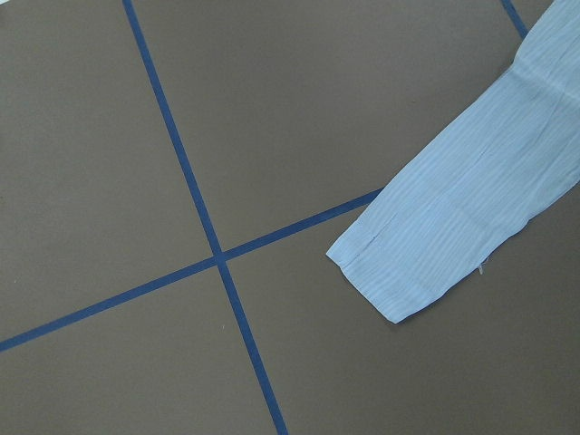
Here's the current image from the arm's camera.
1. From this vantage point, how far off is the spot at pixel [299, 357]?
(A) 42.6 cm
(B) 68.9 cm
(A)
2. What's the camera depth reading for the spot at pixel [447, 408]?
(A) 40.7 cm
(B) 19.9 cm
(A)
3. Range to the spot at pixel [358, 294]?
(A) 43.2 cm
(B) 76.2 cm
(A)
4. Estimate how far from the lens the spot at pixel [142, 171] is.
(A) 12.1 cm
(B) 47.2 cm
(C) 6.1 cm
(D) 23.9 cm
(B)
